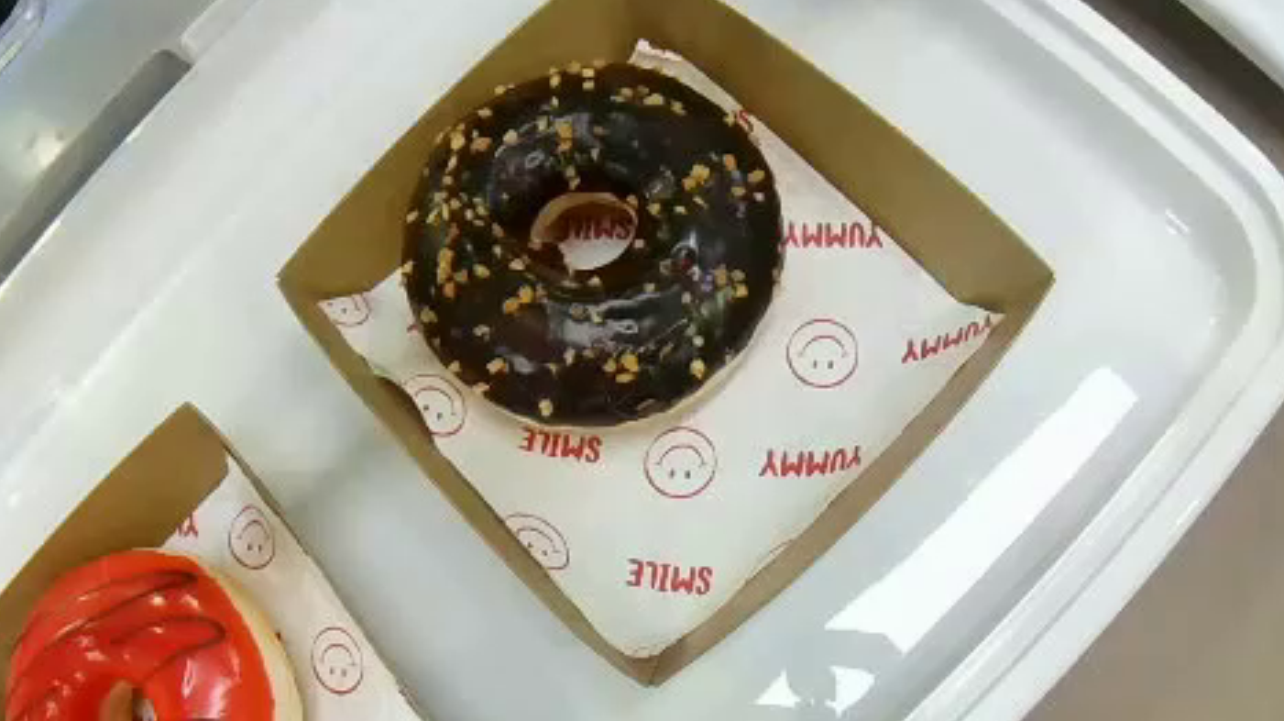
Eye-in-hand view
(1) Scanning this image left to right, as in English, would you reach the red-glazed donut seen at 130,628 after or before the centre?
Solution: before
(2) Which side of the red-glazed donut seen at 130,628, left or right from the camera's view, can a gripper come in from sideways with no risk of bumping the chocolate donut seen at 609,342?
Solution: left
